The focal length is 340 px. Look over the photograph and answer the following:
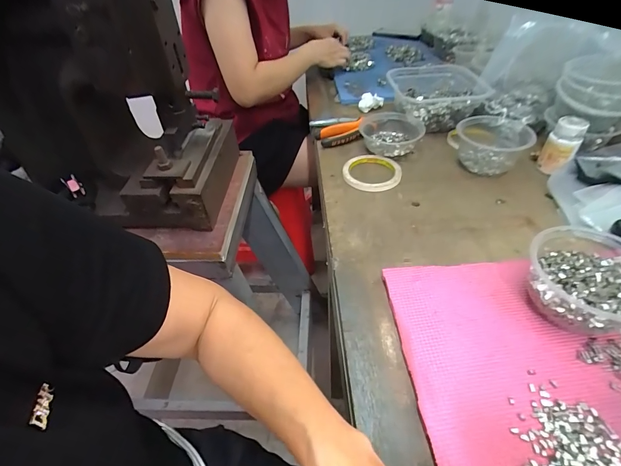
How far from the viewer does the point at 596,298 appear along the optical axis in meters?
0.321

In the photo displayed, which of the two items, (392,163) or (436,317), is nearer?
(436,317)

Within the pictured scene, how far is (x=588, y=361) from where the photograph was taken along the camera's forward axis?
31.9 cm

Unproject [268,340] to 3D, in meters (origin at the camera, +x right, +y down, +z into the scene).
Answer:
(-0.038, 0.097, 0.303)

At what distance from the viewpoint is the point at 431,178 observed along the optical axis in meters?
0.557

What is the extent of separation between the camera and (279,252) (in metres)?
0.866

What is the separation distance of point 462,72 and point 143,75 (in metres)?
0.646

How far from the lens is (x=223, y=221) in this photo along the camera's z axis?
1.829ft

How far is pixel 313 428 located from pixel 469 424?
0.475 ft

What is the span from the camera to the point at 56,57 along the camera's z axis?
0.427 metres

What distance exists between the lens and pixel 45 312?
178mm

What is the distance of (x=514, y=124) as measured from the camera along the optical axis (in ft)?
2.059

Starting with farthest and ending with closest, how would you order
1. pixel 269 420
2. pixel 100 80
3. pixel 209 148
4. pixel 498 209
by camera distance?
pixel 209 148 → pixel 498 209 → pixel 100 80 → pixel 269 420

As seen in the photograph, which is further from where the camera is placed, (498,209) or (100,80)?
(498,209)

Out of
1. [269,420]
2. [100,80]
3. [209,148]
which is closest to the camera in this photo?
[269,420]

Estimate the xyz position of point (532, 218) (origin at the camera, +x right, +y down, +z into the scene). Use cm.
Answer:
(31.9, -2.1, 48.3)

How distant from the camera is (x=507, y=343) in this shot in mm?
338

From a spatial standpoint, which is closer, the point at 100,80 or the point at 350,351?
the point at 350,351

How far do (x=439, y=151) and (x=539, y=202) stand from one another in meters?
0.189

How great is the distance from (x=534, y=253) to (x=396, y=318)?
163mm

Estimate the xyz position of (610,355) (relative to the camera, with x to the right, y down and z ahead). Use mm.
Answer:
(288, 117, 322)

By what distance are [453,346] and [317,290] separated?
0.908 m

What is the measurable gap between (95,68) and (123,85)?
36 millimetres
